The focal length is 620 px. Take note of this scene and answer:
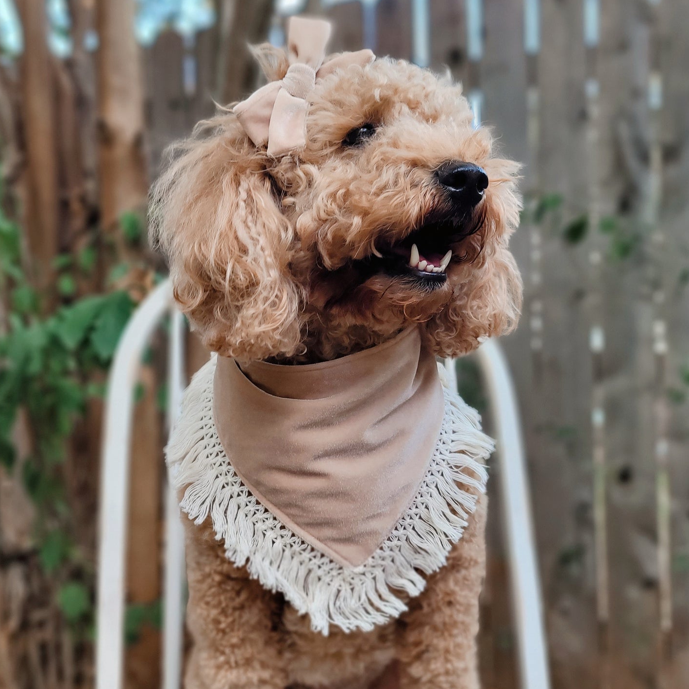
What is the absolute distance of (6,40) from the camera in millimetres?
1072

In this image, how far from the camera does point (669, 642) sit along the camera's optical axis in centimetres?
109

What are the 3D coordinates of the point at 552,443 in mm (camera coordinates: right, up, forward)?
(325, -155, 974)

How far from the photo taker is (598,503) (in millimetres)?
1015

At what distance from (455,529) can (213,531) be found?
0.20 metres

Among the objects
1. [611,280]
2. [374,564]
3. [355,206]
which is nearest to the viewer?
[355,206]

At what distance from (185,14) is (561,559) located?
980 millimetres

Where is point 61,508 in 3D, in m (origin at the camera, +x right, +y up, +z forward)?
(-0.46, -0.27, 1.01)

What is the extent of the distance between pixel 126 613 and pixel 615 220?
0.95 m

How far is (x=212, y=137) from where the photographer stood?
0.50 m

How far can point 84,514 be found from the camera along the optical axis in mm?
1046

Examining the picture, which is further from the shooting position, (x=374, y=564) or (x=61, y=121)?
(x=61, y=121)

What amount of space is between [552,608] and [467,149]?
84cm

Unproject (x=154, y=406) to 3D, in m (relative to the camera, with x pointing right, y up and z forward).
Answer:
(-0.27, -0.09, 0.90)

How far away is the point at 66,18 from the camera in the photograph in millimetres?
1013

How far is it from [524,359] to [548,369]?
0.06 meters

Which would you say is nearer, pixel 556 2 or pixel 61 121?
pixel 556 2

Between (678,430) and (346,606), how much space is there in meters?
0.80

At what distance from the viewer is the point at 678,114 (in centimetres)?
103

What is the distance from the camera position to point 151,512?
2.66 ft

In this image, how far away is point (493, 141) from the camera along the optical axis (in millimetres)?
481

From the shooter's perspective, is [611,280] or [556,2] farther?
[611,280]

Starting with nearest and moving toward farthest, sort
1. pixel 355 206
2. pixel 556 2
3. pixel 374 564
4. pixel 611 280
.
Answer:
pixel 355 206 → pixel 374 564 → pixel 556 2 → pixel 611 280
